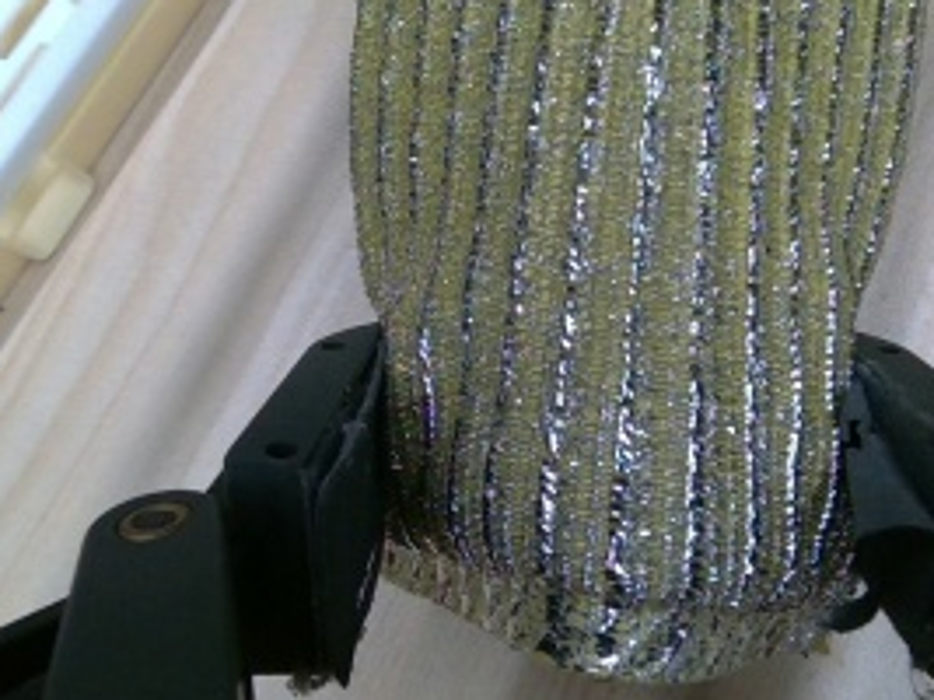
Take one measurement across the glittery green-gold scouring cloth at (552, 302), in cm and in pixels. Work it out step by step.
Real size ≈ 5.4 cm
Endpoints: (376, 302), (855, 302)
Size in pixels = 855 - 376 = 479 px
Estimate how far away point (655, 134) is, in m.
0.072
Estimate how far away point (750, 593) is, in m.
0.079
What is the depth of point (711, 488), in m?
0.077
